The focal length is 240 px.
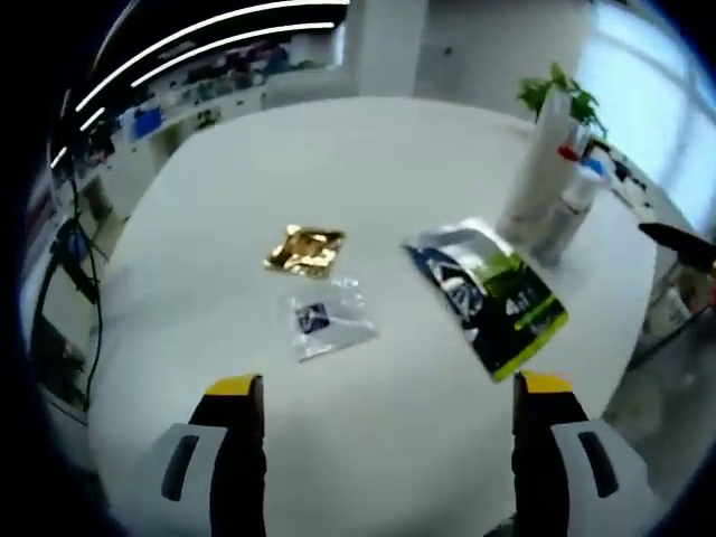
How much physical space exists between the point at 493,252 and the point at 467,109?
3.550ft

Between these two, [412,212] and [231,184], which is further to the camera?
[231,184]

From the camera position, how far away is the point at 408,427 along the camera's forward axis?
13.1 centimetres

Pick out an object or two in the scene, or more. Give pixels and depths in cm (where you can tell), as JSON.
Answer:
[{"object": "clear sachet", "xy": [326, 321]}, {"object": "dark green pouch", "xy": [492, 293], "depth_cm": 19.8}, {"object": "white table", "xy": [201, 213], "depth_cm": 25.5}, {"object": "gold sachet", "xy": [304, 250], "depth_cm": 22.1}]

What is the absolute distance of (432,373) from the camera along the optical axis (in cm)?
15.6

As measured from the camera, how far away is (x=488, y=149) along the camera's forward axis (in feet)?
1.571

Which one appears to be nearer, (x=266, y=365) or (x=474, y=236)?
(x=266, y=365)

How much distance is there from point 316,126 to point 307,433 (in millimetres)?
600

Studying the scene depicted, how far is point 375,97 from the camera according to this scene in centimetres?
82.4

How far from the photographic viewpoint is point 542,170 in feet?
0.591

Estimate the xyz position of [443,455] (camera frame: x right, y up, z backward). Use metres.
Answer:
(0.041, -0.117, -0.118)

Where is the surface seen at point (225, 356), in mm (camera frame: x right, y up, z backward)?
(-120, -63, -147)

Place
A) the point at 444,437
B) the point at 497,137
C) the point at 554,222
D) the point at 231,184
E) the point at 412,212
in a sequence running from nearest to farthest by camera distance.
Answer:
the point at 444,437
the point at 554,222
the point at 412,212
the point at 231,184
the point at 497,137

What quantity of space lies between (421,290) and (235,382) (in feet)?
0.517

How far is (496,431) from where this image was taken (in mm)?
127

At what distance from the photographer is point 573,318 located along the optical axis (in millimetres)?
189

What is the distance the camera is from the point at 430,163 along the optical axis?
36.8cm

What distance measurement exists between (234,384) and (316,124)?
1.980ft
